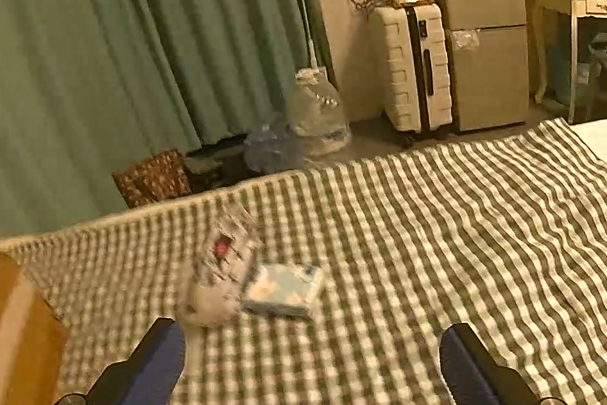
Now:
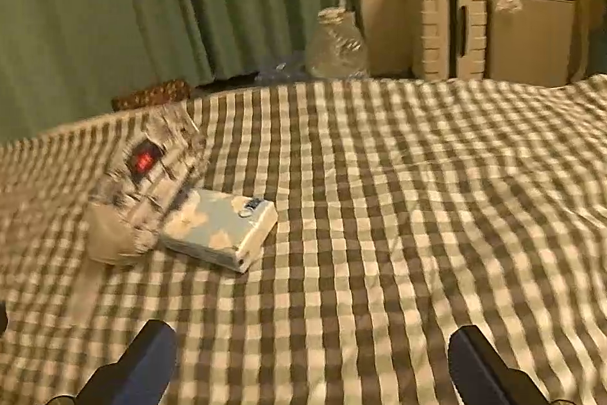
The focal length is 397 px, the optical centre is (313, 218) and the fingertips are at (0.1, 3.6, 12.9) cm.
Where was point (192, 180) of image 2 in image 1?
[256, 258]
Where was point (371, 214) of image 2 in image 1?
[387, 265]
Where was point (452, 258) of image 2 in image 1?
[445, 287]
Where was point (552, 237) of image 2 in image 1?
[510, 263]
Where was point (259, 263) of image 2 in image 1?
[320, 310]
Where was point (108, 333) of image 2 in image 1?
[220, 374]
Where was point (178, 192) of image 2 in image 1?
[249, 269]
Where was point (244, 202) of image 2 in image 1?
[302, 270]
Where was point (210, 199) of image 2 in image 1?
[275, 271]
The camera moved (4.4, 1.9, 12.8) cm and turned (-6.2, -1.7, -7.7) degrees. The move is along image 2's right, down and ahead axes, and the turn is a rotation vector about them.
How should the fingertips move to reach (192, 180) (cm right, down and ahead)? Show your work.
Match in image 1: (256, 258)
Lens distortion: too large to triangulate
Estimated depth: about 30.5 cm
Right of the camera: about -9.7 cm
Down from the camera: about -3.0 cm
Offset = (right, down, depth) - fingertips = (-9.7, -3.0, 30.5) - (0.1, 3.6, 12.9) = (-9.8, -6.6, 17.6) cm
If I closed now, would that point be between the fingertips? no
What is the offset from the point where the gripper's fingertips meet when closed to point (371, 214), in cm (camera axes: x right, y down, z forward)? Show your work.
Match in image 1: (387, 265)
Lens distortion: too large to triangulate
Estimated depth: about 27.3 cm
Right of the camera = (x - centre x) * depth / focal length = (371 - 313) * 27.3 / 397 = 4.0 cm
Down from the camera = (y - centre y) * depth / focal length = (214 - 218) * 27.3 / 397 = -0.3 cm
Offset = (right, down, depth) - fingertips = (4.0, -0.3, 27.3) - (0.1, 3.6, 12.9) = (3.9, -3.9, 14.4) cm
If I closed now, would that point be between the fingertips? no
